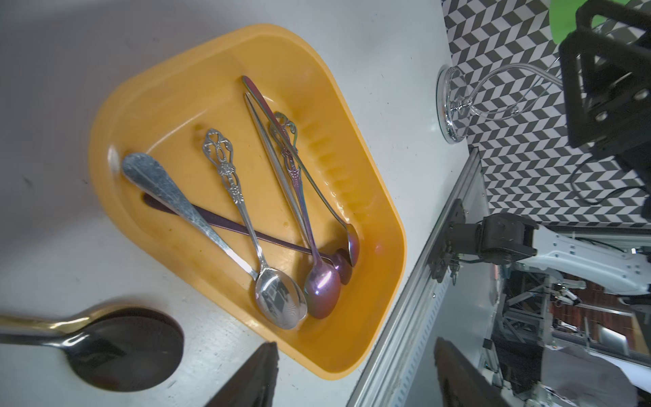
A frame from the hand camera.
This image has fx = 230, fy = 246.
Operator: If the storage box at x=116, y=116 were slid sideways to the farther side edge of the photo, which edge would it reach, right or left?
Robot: right
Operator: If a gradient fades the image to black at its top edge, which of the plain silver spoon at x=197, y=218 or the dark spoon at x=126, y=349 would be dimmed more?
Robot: the plain silver spoon
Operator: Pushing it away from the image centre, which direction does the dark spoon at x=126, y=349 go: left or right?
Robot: left
